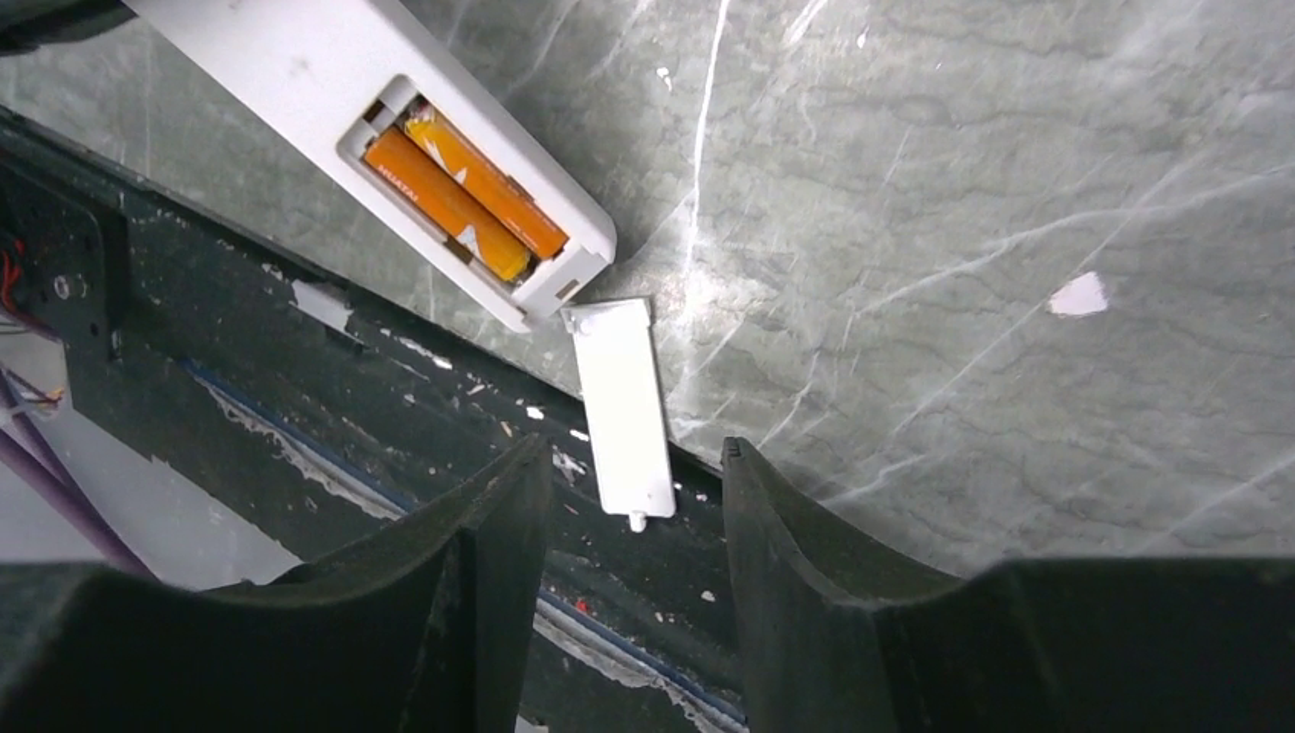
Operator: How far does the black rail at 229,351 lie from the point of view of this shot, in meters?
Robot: 0.266
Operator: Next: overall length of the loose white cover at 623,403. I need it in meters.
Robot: 0.067
